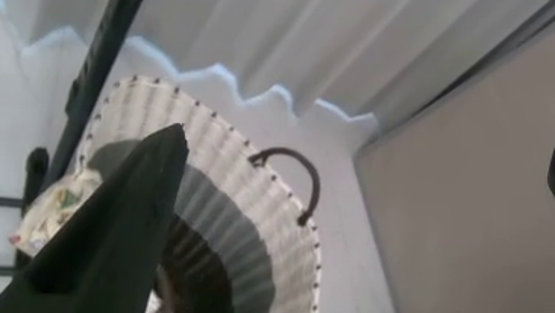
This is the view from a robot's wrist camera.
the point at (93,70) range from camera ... 0.6 m
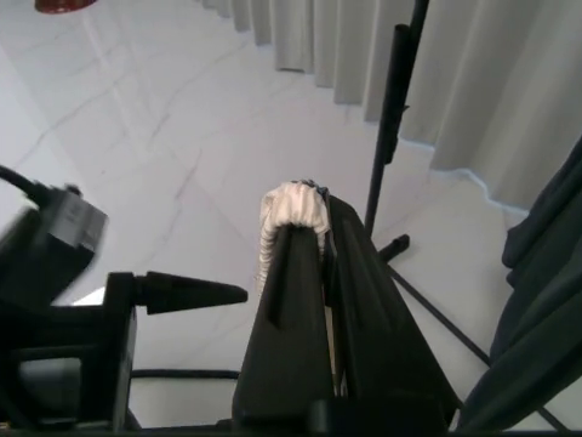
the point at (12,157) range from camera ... 1.5 m
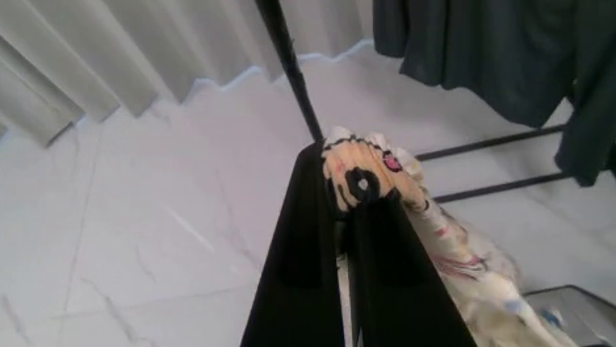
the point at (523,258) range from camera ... 1.0 m
